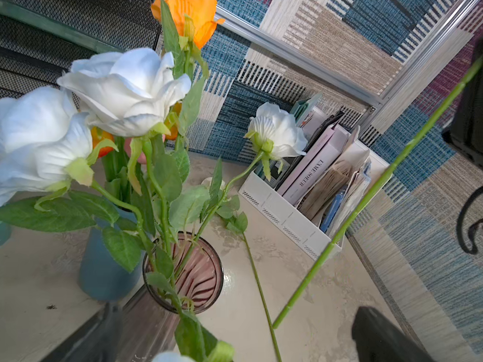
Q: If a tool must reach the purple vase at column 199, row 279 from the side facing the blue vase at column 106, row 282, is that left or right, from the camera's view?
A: left
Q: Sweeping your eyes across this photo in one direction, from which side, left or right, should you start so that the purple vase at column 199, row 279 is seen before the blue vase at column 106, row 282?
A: right
